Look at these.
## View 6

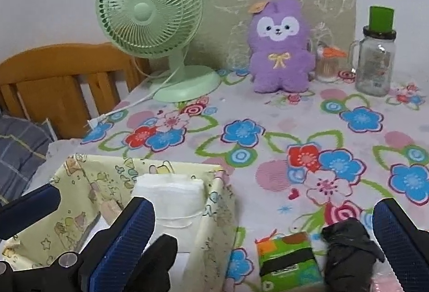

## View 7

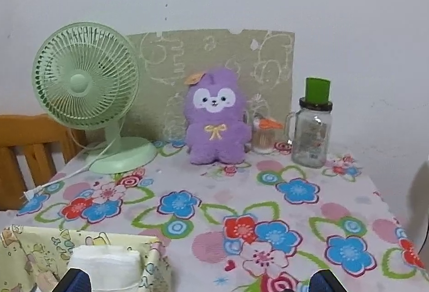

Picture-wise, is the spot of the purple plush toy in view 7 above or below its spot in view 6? below
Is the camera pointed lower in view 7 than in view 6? no
